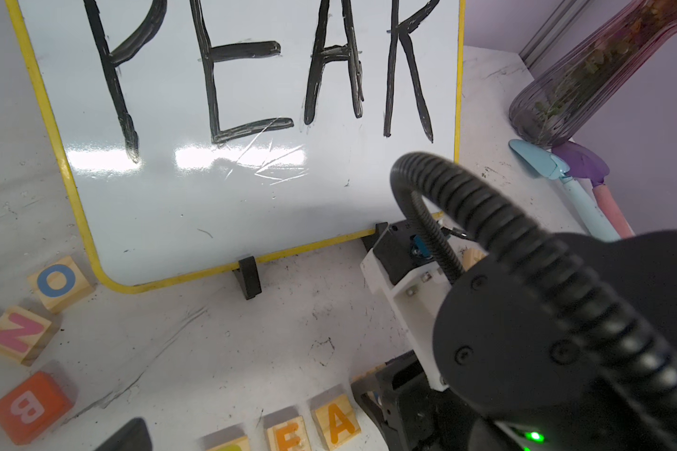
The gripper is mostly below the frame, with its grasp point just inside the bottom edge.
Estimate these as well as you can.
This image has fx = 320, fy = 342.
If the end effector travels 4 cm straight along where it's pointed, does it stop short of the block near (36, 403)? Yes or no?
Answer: Yes
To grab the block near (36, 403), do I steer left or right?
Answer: Left
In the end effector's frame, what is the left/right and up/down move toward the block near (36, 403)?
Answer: Left: 7.0 in; down: 3.3 in
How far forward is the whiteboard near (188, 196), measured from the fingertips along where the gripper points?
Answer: 6.9 in
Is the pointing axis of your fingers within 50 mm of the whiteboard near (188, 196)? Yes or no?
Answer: No
